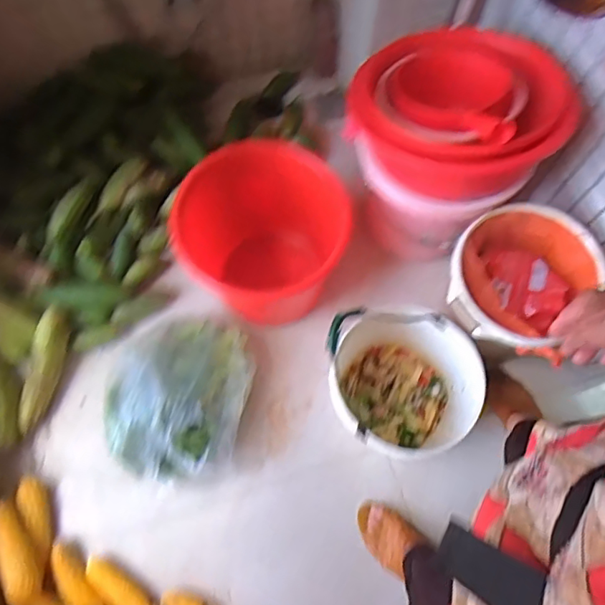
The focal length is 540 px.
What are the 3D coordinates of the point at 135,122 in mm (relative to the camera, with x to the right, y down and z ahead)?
(-398, -427, 1286)

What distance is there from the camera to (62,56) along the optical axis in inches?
47.63

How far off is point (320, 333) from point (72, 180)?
26.16 inches

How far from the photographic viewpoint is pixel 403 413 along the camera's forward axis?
115.9 cm

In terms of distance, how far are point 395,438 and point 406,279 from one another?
1.255ft

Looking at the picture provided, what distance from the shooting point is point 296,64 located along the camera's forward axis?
147.1 cm

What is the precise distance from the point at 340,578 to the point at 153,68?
48.12 inches

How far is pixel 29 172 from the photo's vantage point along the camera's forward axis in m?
1.22

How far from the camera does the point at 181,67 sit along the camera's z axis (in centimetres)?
132.2

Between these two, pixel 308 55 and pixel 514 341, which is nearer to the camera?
pixel 514 341

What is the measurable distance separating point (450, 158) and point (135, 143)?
0.79 meters

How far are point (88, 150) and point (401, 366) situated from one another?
2.880 feet

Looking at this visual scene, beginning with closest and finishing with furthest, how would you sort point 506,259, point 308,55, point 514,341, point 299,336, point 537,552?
point 537,552 < point 514,341 < point 506,259 < point 299,336 < point 308,55

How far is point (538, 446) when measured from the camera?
18.67 inches

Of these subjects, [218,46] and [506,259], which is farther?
[218,46]

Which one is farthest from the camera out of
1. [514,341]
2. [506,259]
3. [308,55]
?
[308,55]

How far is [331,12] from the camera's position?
53.15 inches

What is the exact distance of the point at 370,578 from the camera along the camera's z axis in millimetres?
1130

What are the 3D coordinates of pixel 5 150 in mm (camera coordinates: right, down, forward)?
(-676, -347, 1231)

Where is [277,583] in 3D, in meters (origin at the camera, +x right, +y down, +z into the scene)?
(-0.052, 0.577, 1.112)

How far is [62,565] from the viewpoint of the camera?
3.486ft

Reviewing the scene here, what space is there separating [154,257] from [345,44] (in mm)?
683
